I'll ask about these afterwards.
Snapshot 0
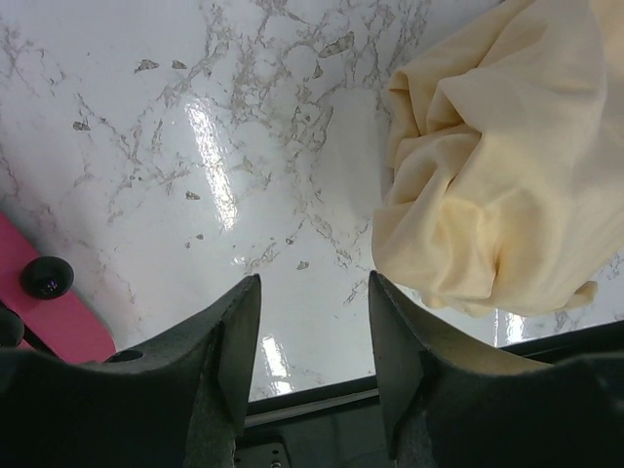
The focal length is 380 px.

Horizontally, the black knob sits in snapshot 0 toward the left.
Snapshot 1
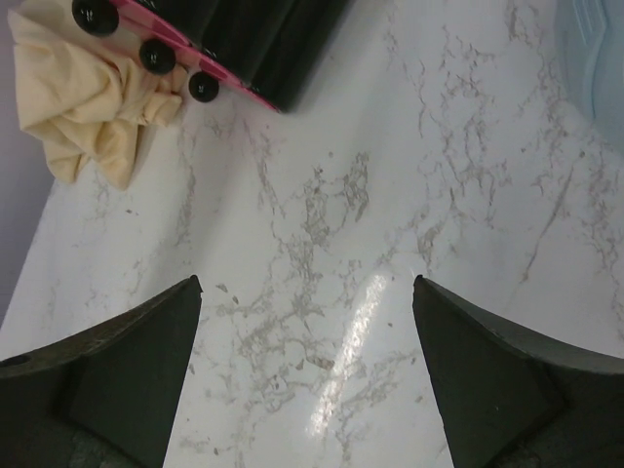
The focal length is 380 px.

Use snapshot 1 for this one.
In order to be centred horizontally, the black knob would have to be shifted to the right.
